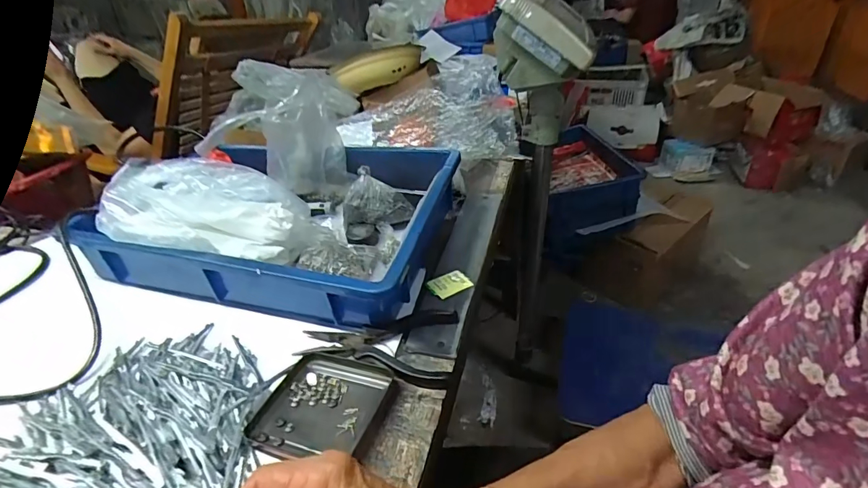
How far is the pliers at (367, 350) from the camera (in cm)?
43.2
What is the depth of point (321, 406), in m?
0.38
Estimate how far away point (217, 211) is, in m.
0.46
